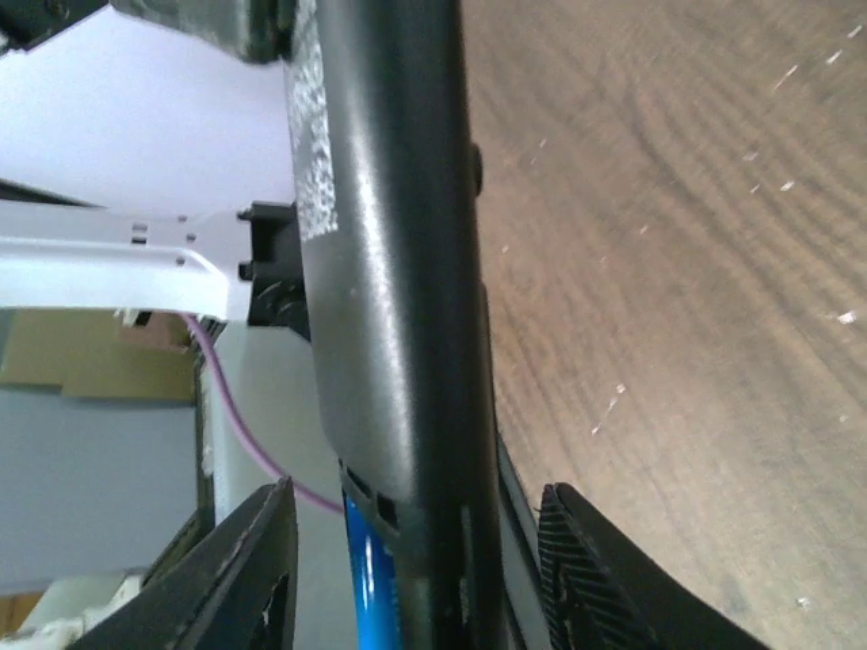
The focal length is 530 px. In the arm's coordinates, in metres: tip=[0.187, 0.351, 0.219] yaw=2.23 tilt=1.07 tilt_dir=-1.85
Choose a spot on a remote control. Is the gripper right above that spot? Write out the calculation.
Remote control: pixel (393, 271)
Where the gripper would land: (790, 515)
Error right in the image: about 0.040 m (as if seen from straight overhead; perspective puts the point's pixel left of the landing spot)
Error up in the image: about 0.021 m
Image right, in the arm's axes = (cos(yaw), sin(yaw)) = (cos(2.23), sin(2.23)) = (-0.612, 0.790)
Image up, in the arm's axes = (-sin(yaw), cos(yaw)) = (-0.790, -0.612)
Move = error right * image right + error up * image up = 0.040 * (-0.612, 0.790) + 0.021 * (-0.790, -0.612) = (-0.041, 0.019) m
New position = tip + move = (0.187, 0.351) + (-0.041, 0.019) = (0.146, 0.370) m
Distance to move = sqrt((-0.041)^2 + 0.019^2) = 0.045 m
Lined up (within 0.02 m)? 0.045 >= 0.02, so no
